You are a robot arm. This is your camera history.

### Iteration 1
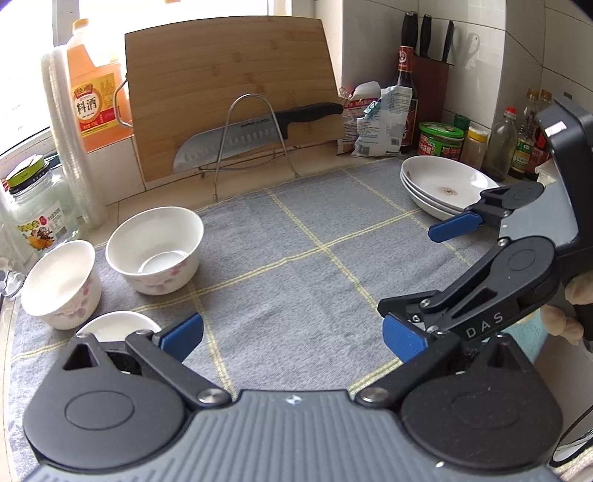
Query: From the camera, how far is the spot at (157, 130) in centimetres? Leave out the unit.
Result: 33.4
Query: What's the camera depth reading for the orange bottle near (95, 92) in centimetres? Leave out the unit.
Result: 30.0

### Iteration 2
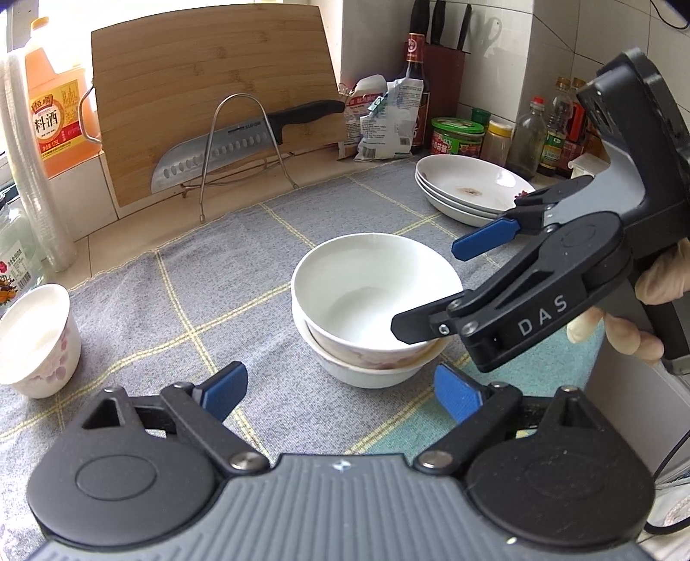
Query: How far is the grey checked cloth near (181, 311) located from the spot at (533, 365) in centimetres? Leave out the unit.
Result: 31.4
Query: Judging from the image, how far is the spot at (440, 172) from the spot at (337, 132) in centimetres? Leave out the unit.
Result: 17.0
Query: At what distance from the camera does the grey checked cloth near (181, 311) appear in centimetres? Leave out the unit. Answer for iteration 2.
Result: 26.5
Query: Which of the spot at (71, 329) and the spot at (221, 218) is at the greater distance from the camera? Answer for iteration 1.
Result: spot at (221, 218)

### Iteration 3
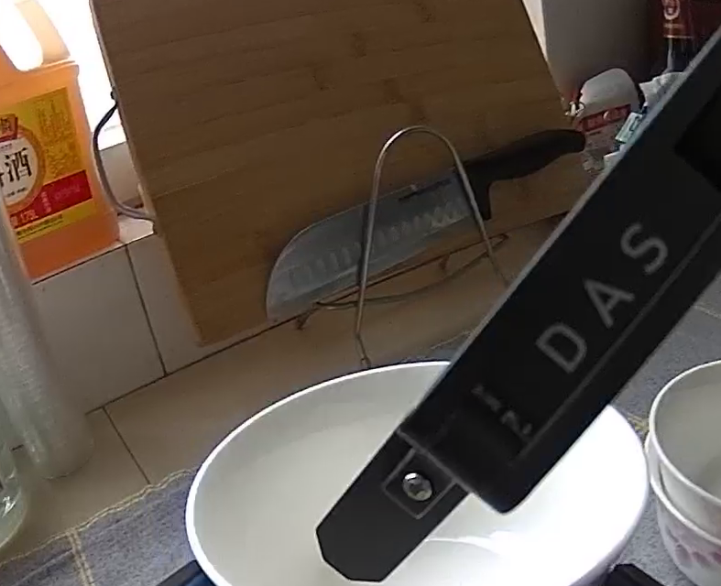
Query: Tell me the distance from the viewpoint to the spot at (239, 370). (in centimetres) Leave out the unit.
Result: 49.1
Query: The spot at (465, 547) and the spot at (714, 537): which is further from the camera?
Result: spot at (714, 537)
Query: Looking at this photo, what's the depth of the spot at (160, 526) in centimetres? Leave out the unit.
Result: 33.8
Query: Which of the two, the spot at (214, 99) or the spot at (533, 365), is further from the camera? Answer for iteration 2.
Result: spot at (214, 99)

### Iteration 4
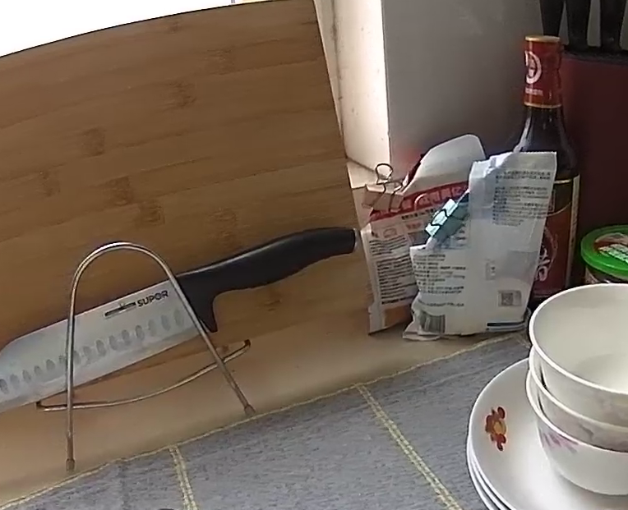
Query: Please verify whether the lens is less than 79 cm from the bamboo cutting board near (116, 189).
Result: Yes
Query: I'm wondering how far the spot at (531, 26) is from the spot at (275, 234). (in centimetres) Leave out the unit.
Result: 32.2
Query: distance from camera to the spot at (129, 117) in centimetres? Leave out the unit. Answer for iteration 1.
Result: 36.5
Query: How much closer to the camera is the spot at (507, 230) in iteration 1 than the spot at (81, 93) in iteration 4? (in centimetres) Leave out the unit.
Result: 27.0
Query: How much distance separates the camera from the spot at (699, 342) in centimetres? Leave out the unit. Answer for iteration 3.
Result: 42.6
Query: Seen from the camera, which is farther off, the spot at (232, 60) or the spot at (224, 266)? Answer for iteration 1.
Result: spot at (232, 60)
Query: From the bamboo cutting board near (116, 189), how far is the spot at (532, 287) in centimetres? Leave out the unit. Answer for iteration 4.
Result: 34.7
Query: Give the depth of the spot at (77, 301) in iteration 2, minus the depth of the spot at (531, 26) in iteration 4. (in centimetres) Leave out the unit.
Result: -27.3
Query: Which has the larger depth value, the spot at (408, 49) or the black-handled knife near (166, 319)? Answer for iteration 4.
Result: spot at (408, 49)
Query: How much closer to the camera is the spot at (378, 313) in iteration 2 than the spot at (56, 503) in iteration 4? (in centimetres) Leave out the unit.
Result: 13.1
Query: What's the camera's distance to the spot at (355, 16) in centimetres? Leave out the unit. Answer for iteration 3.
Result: 47.7
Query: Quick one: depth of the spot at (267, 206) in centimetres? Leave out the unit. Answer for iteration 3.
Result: 43.4
